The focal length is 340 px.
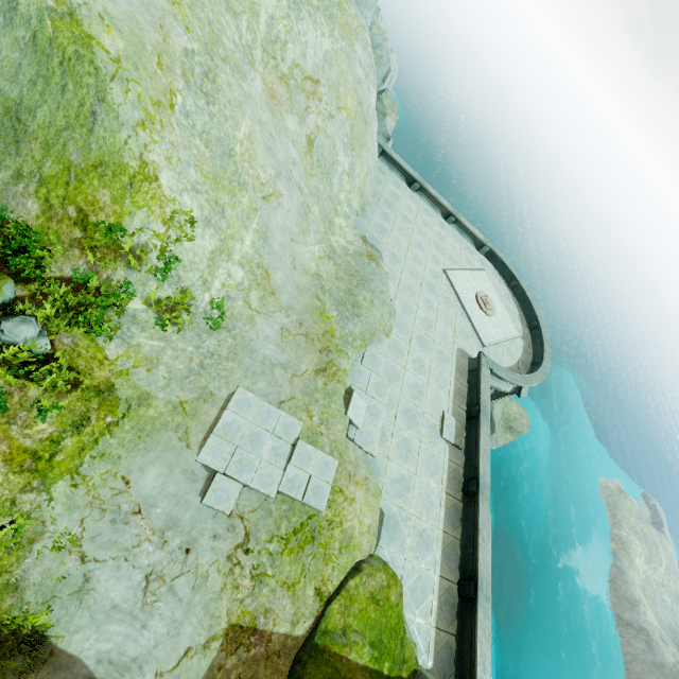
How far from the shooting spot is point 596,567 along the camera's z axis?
121 ft

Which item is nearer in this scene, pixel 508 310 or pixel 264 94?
pixel 264 94

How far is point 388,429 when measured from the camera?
13.9 meters

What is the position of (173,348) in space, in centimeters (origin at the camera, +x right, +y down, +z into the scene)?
(-476, 26, 973)

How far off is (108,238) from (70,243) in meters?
0.86

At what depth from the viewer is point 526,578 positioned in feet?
115

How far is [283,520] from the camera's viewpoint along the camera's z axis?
31.2 feet

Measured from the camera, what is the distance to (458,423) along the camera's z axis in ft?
53.5

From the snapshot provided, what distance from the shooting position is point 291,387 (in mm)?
11461

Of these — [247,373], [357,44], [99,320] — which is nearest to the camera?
[99,320]

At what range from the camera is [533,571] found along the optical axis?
116ft

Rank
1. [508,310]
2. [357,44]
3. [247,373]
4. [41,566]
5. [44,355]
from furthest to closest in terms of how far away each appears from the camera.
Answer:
1. [508,310]
2. [357,44]
3. [247,373]
4. [44,355]
5. [41,566]

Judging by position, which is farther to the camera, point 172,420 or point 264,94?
point 264,94

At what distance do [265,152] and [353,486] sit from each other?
39.8 ft

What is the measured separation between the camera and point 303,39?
14.2m

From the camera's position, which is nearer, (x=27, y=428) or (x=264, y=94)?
(x=27, y=428)

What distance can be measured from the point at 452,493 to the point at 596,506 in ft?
134

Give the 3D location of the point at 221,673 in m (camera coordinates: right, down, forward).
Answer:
(-2.58, 7.29, 7.42)

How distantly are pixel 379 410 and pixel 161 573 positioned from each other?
8743mm

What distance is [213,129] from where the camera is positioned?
10383 millimetres

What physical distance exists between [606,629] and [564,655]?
228 inches

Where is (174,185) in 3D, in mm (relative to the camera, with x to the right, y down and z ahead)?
(-4586, -4291, 9438)

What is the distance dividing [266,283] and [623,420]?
307 ft
